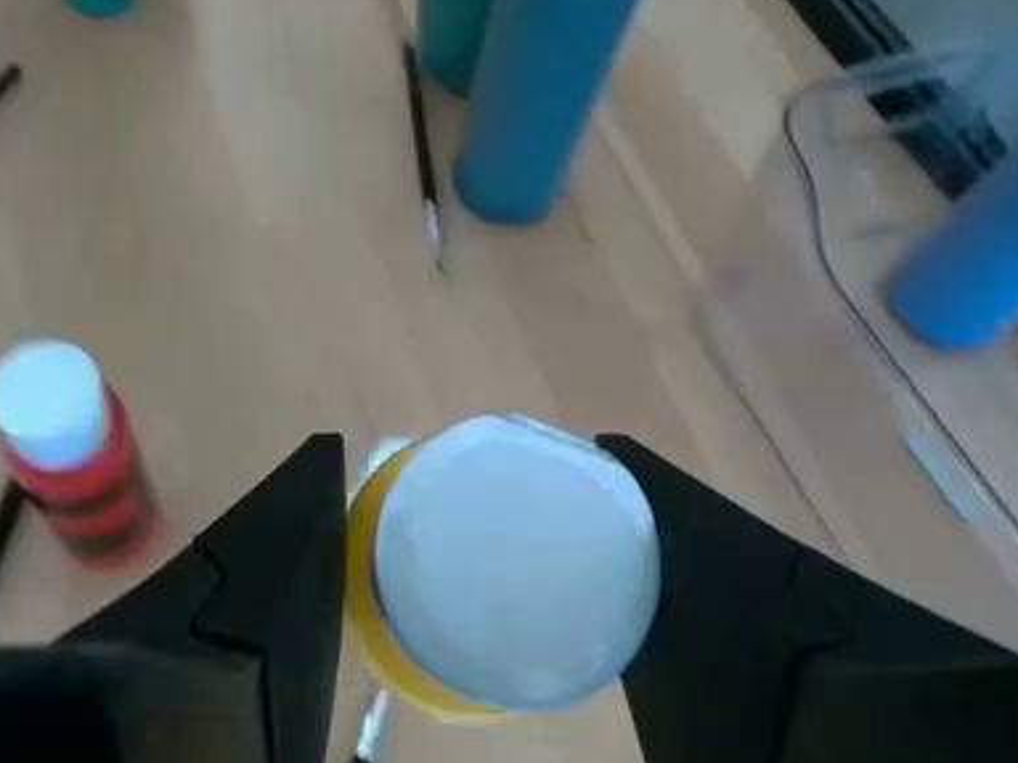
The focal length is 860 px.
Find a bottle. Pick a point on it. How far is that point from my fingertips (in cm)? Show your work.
Where the fingertips would meet: at (480, 472), depth ≈ 10.9 cm
Bottle: at (512, 570), depth ≈ 7.7 cm
Ahead = object depth - fingertip depth = 7.7 - 10.9 = -3.2 cm
Right of the fingertips ≈ 0.0 cm
Down from the fingertips ≈ 0.4 cm
Straight-line distance = √(ahead² + right² + down²) = √((-3.2)² + 0.0² + 0.4²) = 3.2 cm
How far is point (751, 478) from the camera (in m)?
0.332
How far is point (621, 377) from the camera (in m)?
0.348
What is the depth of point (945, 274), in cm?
35.2
